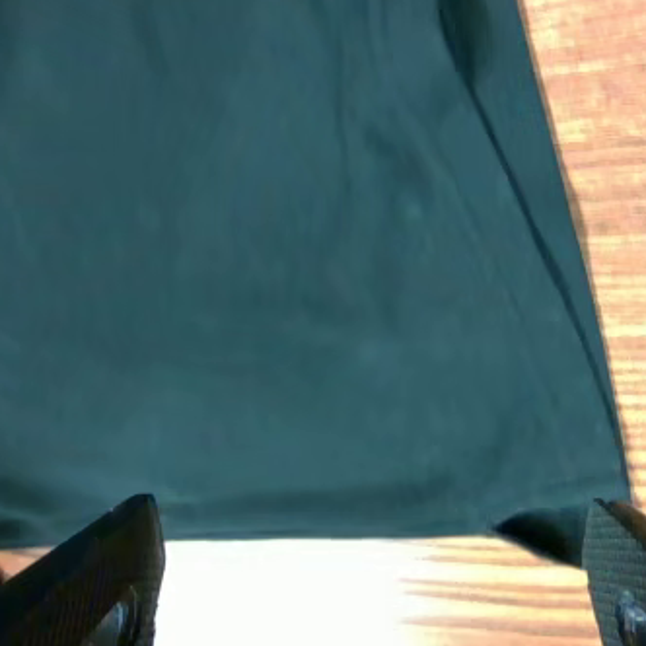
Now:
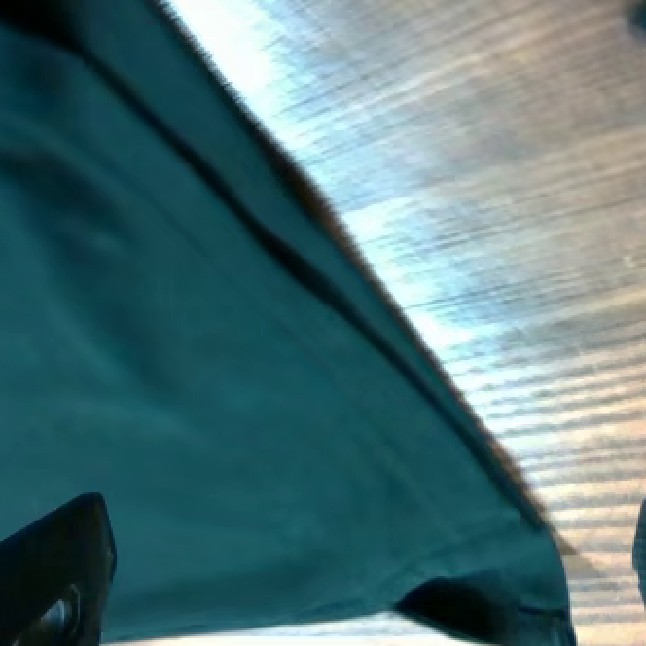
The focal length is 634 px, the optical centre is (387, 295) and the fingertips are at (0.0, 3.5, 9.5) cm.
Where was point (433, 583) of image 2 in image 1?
[526, 514]
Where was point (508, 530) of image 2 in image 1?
[609, 478]
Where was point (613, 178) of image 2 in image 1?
out of view
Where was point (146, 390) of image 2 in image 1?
[374, 322]
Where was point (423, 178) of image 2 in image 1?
out of view
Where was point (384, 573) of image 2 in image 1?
[498, 498]
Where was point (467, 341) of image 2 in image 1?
[636, 336]
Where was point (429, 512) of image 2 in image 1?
[558, 454]
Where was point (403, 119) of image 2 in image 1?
out of view
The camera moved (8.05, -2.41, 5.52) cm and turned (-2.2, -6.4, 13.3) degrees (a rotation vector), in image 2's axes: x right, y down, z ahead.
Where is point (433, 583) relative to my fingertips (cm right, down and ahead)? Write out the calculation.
Same point in image 1: (526, 514)
Lens distortion: small
With the camera's turn undone = (526, 514) rotated by (2.2, 6.4, -13.3) degrees = (645, 448)
Shift in x = 645 - 433 = 212 px
Pixels from centre = 645 - 387 = 258 px
Depth = (focal length * move right - pixels from centre * move ahead) / shift = (634 * 8.05 - 258 * 5.52) / 212 = (5103.7 - 1424.16) / 212 = 3679.54 / 212 = 17.4 cm
Right of the camera = (x - centre x) * depth / focal length = (433 - 387) * 17.4 / 634 = 1.3 cm
Down from the camera = (y - centre y) * depth / focal length = (583 - 295) * 17.4 / 634 = 7.9 cm
Offset = (right, down, depth) - fingertips = (1.3, 7.9, 17.4) - (0.0, 3.5, 9.5) = (1.3, 4.4, 7.9) cm
Between the fingers? no
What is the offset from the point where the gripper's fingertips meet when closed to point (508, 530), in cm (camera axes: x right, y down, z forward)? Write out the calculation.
Same point in image 1: (609, 478)
Lens distortion: small
With the camera's turn undone = (609, 478) rotated by (2.2, 6.4, -13.3) degrees = (725, 394)
Shift in x = 725 - 508 = 217 px
Pixels from centre = 725 - 387 = 338 px
Depth = (focal length * move right - pixels from centre * move ahead) / shift = (634 * 8.05 - 338 * 5.52) / 217 = (5103.7 - 1865.76) / 217 = 3237.94 / 217 = 14.9 cm
Right of the camera = (x - centre x) * depth / focal length = (508 - 387) * 14.9 / 634 = 2.8 cm
Down from the camera = (y - centre y) * depth / focal length = (530 - 295) * 14.9 / 634 = 5.5 cm
Offset = (right, down, depth) - fingertips = (2.8, 5.5, 14.9) - (0.0, 3.5, 9.5) = (2.8, 2.0, 5.4) cm
Between the fingers? no
